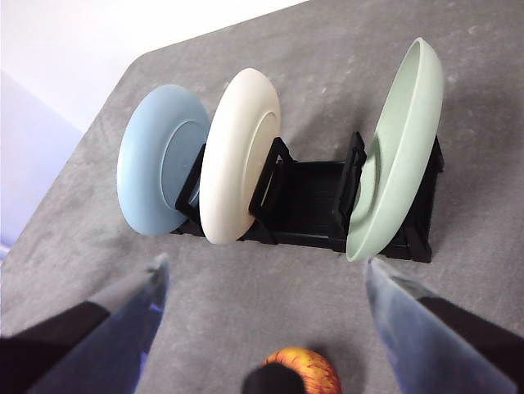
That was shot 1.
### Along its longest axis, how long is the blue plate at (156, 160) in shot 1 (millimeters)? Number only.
184

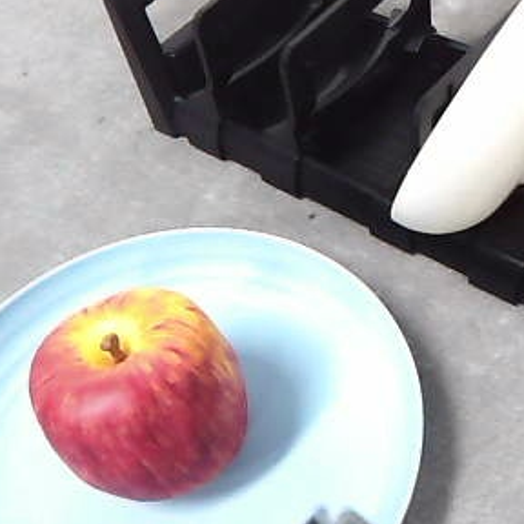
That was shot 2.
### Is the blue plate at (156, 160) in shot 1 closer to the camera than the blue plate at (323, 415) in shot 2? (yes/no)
No.

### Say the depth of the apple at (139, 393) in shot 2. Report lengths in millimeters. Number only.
262

